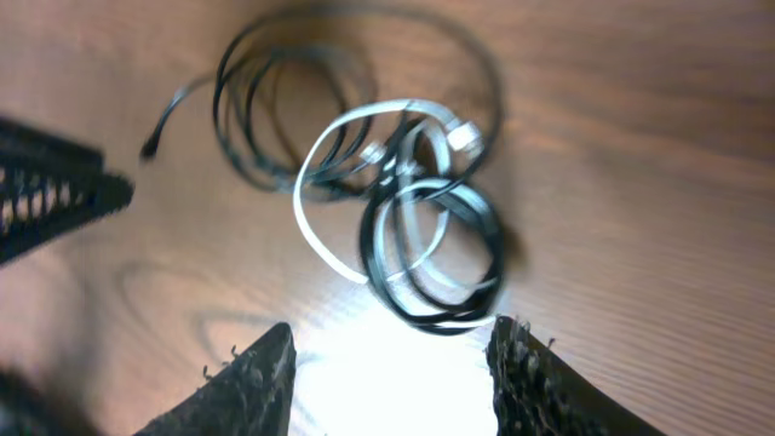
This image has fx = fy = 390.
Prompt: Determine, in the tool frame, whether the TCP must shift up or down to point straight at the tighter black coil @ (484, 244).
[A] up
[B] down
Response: B

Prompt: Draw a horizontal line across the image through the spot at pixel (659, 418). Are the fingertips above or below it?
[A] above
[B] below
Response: A

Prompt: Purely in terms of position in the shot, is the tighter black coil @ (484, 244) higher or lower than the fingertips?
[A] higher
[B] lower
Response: A

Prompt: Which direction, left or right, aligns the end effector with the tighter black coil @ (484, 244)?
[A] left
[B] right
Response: B

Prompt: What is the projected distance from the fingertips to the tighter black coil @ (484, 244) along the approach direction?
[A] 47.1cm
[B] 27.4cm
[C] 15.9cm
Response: C

